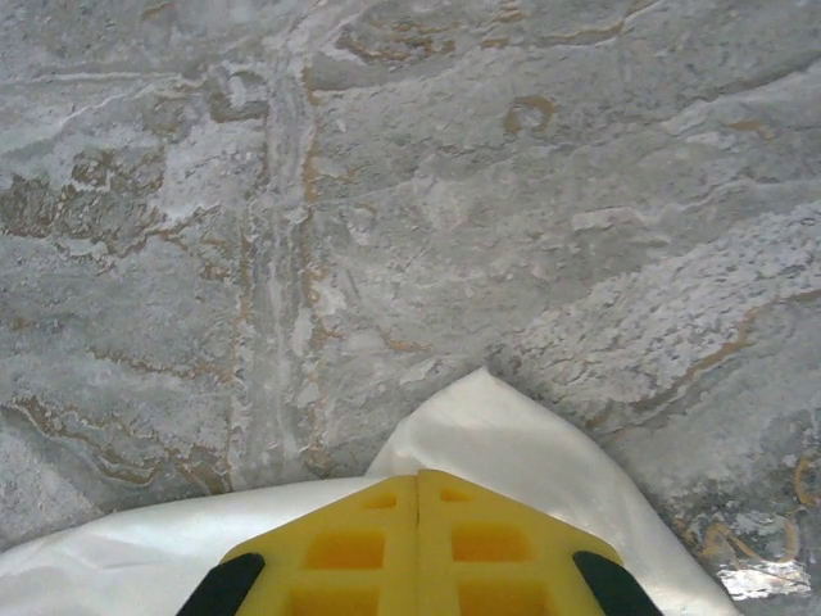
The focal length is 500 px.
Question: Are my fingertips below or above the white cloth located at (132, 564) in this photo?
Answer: above

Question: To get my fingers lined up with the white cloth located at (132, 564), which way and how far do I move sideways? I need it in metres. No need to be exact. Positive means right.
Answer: -0.12

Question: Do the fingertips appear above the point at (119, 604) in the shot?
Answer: yes

